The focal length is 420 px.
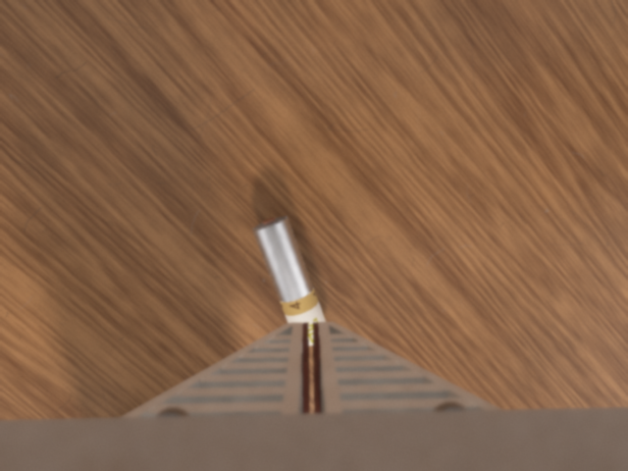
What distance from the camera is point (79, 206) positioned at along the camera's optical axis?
0.162 m

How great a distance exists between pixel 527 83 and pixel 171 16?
0.135 metres

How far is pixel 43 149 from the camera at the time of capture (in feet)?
0.514

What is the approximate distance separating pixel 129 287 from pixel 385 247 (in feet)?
0.343

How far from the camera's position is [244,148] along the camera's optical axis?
16.1 centimetres

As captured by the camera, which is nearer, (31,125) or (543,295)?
(31,125)

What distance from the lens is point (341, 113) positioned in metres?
0.160

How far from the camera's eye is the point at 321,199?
0.547 feet

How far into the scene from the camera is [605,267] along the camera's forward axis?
180mm

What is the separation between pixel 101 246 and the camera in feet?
0.542

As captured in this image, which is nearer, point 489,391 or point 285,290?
point 285,290

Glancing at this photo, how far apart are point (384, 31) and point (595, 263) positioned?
5.11 inches

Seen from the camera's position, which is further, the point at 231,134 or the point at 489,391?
the point at 489,391

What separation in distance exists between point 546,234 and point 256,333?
0.418 feet

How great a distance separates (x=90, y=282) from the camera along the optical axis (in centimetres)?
16.8

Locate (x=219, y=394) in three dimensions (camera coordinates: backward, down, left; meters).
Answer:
(-0.068, 0.026, 0.015)

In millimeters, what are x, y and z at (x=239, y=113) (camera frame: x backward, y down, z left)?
(-158, -46, 28)
